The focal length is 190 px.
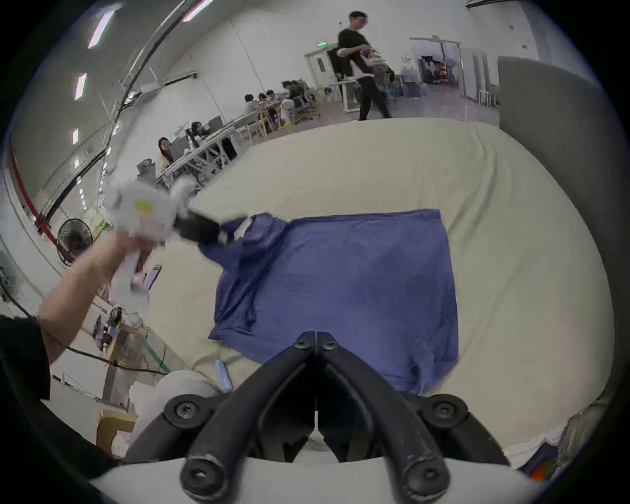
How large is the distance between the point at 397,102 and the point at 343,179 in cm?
478.0

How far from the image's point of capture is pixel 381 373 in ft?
0.77

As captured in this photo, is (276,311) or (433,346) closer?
(433,346)

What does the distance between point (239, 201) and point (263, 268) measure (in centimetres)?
43.9

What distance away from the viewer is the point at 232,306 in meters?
0.38

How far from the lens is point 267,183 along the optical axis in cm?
73.7

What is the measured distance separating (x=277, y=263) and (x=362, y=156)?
0.54 metres

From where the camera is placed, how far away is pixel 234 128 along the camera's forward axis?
1.29 metres

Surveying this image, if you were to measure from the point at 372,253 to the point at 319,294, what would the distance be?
5.28 inches

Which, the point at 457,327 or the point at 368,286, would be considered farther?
the point at 368,286

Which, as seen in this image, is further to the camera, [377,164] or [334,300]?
[377,164]

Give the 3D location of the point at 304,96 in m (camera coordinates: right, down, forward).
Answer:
(-0.255, -3.568, 3.308)

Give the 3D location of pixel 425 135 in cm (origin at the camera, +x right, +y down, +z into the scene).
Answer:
(51.3, -54.2, 65.9)

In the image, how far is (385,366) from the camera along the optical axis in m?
0.24

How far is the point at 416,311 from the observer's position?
0.27 meters

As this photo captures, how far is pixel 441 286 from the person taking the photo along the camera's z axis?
0.914 feet

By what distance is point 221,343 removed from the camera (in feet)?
1.15

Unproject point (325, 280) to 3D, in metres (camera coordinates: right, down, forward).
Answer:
(0.021, 0.055, 0.365)

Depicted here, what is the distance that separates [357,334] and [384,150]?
0.68 meters

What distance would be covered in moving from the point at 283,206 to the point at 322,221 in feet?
0.56

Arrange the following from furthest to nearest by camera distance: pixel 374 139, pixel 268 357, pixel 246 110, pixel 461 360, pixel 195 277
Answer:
1. pixel 246 110
2. pixel 374 139
3. pixel 195 277
4. pixel 268 357
5. pixel 461 360

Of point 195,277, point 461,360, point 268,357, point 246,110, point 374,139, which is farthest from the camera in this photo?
point 246,110

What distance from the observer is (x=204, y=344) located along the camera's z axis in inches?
13.99
